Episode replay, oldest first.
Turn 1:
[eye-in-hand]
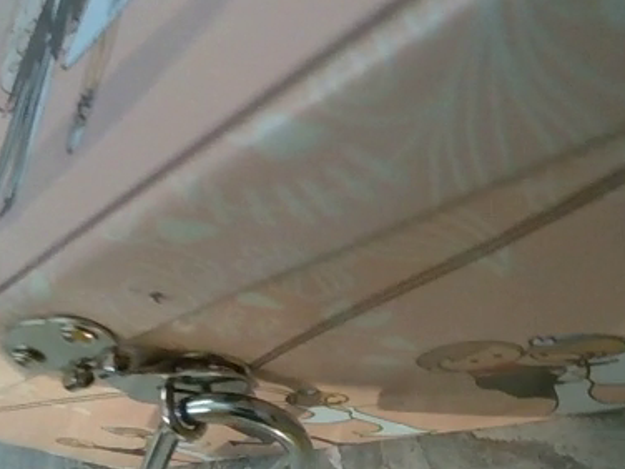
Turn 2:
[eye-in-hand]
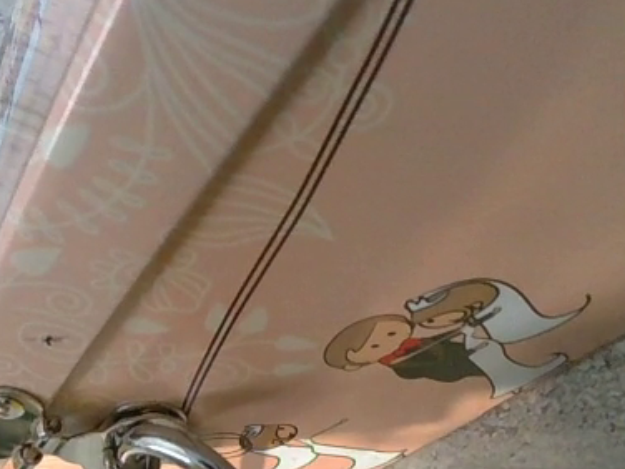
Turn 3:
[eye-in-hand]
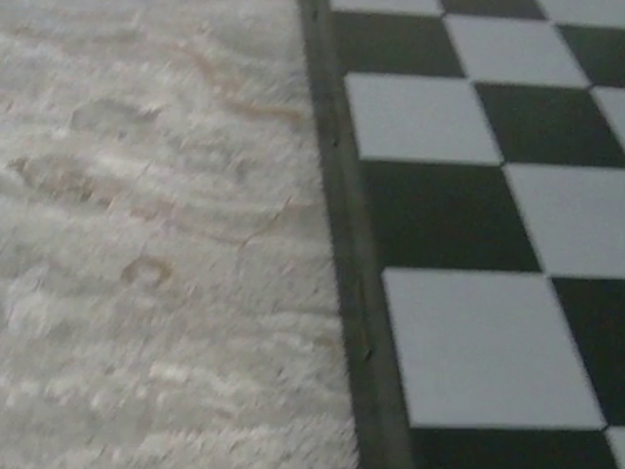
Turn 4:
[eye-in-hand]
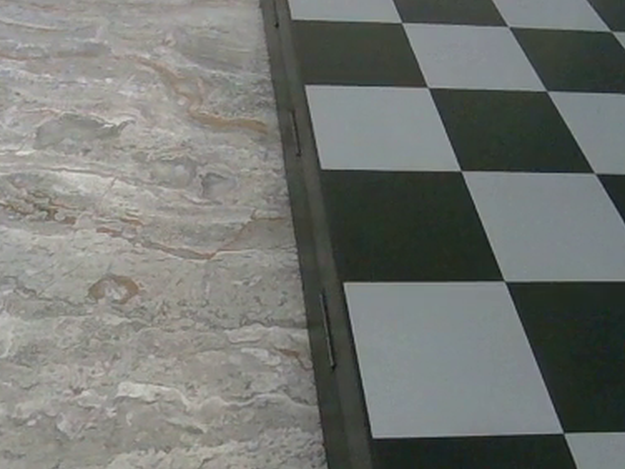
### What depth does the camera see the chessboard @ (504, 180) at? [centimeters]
about 18.9cm

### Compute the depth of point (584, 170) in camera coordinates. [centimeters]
about 19.7cm

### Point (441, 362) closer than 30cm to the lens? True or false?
true

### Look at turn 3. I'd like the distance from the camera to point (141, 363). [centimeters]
about 17.2cm

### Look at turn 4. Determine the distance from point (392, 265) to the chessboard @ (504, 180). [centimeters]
about 4.9cm

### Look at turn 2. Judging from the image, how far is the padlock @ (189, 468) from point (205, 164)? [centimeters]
about 4.6cm

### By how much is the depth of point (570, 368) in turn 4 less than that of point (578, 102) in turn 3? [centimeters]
6.9cm

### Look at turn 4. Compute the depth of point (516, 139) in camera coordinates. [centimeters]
about 20.3cm

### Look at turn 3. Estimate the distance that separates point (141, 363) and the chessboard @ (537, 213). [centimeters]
about 11.2cm

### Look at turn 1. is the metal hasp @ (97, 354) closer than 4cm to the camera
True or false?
false

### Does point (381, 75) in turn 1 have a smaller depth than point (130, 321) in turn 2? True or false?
true

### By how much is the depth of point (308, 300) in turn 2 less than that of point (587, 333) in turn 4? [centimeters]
7.4cm

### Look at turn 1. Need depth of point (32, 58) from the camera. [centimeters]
about 12.5cm

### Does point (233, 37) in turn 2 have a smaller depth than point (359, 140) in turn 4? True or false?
true

